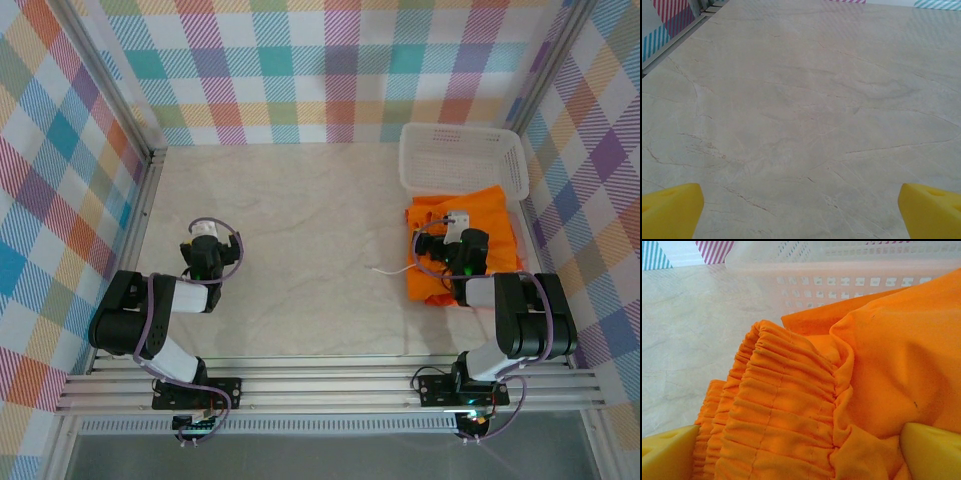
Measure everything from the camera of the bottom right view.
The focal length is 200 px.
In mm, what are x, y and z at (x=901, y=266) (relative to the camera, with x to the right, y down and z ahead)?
(63, -58, 119)

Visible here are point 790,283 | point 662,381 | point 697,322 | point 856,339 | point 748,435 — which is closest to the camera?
point 748,435

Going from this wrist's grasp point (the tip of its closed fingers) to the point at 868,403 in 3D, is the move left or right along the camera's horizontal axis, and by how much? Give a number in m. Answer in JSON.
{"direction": "right", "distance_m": 0.031}

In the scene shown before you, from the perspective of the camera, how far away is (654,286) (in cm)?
40.8

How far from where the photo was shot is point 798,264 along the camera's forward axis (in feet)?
0.45

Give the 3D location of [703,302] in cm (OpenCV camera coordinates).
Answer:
(-16.6, -10.1, 33.6)

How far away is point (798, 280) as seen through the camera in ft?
0.47

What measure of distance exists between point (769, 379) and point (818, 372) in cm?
2.2

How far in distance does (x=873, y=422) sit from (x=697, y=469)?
0.08m

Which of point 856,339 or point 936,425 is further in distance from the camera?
point 856,339

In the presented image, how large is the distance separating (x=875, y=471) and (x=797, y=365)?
0.05 meters

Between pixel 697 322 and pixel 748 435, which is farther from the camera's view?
pixel 697 322

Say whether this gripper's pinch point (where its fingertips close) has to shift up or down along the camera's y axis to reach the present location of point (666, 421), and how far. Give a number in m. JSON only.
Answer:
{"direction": "down", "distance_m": 0.024}

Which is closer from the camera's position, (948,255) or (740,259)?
(740,259)

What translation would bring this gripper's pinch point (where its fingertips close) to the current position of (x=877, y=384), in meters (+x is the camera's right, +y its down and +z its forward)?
(0.036, -0.024, 0.001)

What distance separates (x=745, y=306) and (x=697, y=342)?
0.09 m

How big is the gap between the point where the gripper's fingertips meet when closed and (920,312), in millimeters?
82

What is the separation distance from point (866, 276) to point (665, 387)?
0.770ft

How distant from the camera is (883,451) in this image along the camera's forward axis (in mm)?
80

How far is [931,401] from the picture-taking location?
0.08 meters

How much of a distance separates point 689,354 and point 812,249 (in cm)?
24.9

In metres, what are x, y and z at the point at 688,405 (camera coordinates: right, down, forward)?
(-0.115, 0.046, 0.202)

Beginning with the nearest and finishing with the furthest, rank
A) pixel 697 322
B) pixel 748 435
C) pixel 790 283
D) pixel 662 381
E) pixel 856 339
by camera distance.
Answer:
1. pixel 748 435
2. pixel 856 339
3. pixel 790 283
4. pixel 662 381
5. pixel 697 322

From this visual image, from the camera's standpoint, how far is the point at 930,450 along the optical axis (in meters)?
0.07

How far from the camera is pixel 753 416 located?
7.2cm

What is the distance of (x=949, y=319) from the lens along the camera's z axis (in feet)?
0.29

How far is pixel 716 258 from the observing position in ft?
1.42
